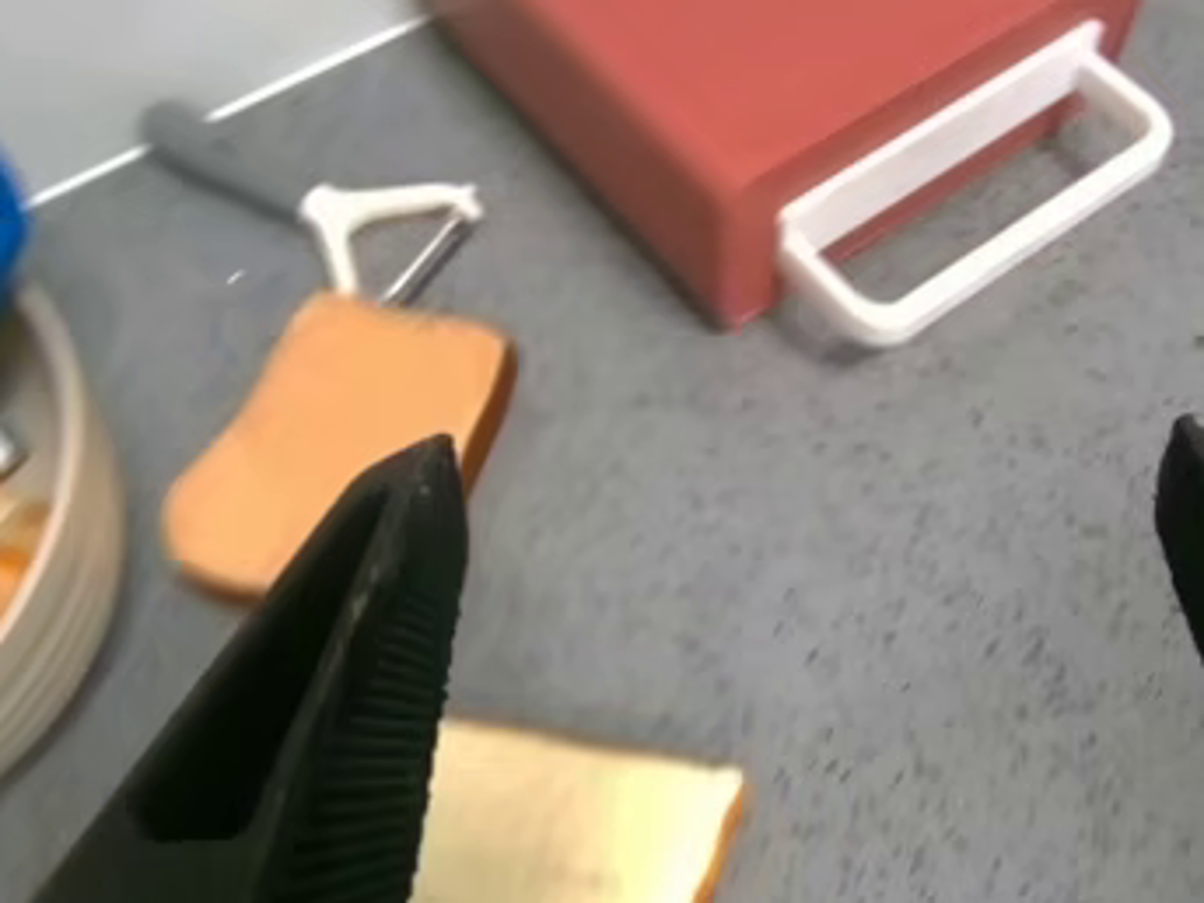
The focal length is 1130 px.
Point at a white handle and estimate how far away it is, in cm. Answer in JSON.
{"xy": [1065, 68], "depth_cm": 41.5}
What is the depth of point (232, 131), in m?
0.468
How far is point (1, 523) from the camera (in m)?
0.355
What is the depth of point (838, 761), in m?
0.351
